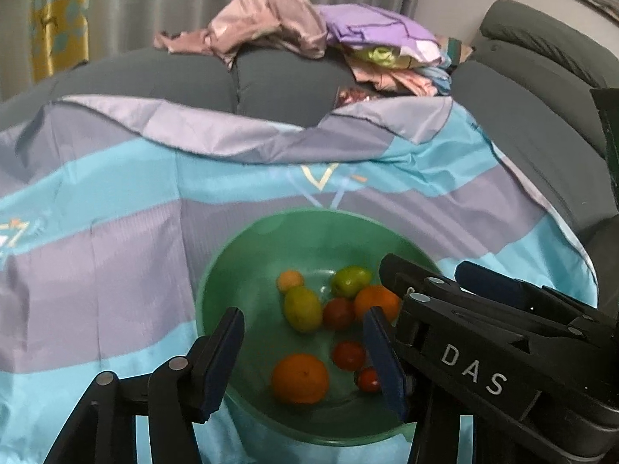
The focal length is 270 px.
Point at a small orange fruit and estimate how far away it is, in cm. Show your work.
Pixel: (290, 280)
Edges: (277, 286), (301, 274)
Size in pixels = √((301 - 277)² + (286 - 274)²) = 27 px
Actual size ≈ 2.7 cm
Distance from the camera = focal length × actual size / size in pixels = 270 × 2.7 / 27 = 27.0 cm
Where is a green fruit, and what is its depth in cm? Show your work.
Pixel: (350, 280)
Edges: (333, 293), (365, 268)
Size in pixels = √((365 - 333)² + (293 - 268)²) = 41 px
Actual size ≈ 4.1 cm
Distance from the camera = focal length × actual size / size in pixels = 270 × 4.1 / 41 = 27.0 cm
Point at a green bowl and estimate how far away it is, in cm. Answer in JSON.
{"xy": [218, 267], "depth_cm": 19.3}
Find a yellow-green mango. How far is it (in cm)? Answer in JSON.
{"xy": [303, 308], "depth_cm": 22.5}
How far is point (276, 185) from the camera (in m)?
0.385
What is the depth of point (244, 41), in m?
0.401
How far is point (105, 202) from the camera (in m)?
0.317
